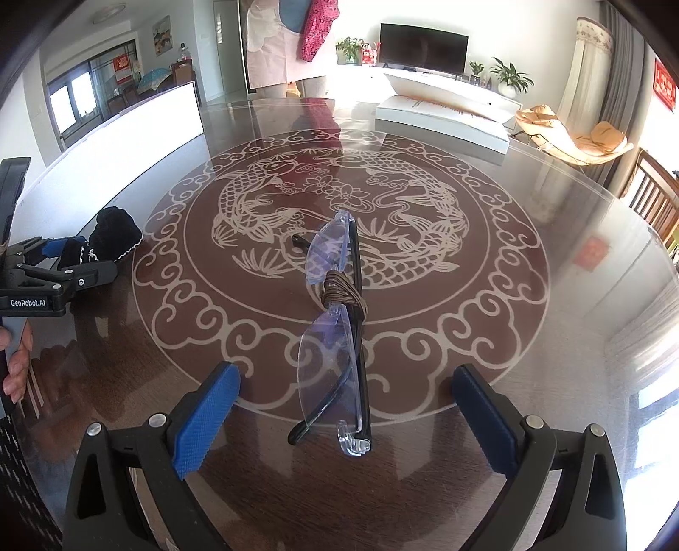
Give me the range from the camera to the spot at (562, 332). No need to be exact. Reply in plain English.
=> Depth: 12 centimeters.
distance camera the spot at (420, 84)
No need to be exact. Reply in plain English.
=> 30 centimeters or so.
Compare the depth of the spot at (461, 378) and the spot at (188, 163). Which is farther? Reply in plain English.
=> The more distant is the spot at (188, 163).
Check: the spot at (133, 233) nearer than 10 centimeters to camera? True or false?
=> False.
